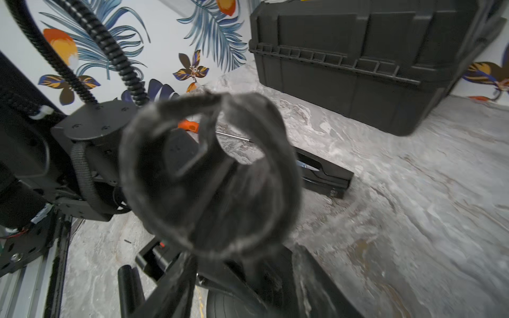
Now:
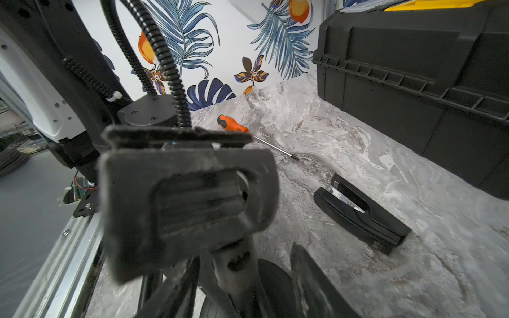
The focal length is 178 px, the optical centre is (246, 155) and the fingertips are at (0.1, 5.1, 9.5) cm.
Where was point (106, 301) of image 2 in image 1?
out of view
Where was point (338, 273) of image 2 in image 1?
[309, 225]
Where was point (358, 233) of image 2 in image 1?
[318, 189]
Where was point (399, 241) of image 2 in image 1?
[347, 184]
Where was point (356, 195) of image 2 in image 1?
[310, 158]
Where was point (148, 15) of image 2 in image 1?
[79, 4]
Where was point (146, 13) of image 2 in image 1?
[77, 2]
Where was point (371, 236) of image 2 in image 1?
[328, 187]
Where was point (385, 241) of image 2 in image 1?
[338, 187]
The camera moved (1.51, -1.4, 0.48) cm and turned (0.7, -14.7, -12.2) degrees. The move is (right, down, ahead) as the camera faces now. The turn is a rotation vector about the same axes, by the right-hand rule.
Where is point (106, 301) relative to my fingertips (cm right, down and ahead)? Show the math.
Match in image 1: out of view, so can't triangulate
Depth by eye ≈ 23.4 cm
Right of the camera ≈ -18.5 cm
Down from the camera ≈ 18.0 cm
Offset = (right, down, depth) − fingertips = (-18.5, 18.0, 23.4) − (0.1, 5.1, 9.5) = (-18.6, 12.9, 13.9) cm
If I closed now, would that point be between the fingertips? no
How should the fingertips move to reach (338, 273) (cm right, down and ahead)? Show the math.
Match in image 1: (309, 225)
Lens distortion: small, but non-square pixels can throw off triangulation
Depth by eye ≈ 20.3 cm
Right of the camera ≈ 10.5 cm
Down from the camera ≈ 12.5 cm
Offset = (right, down, depth) − fingertips = (10.5, 12.5, 20.3) − (0.1, 5.1, 9.5) = (10.4, 7.4, 10.8) cm
If I closed now, would that point be between the fingertips? no
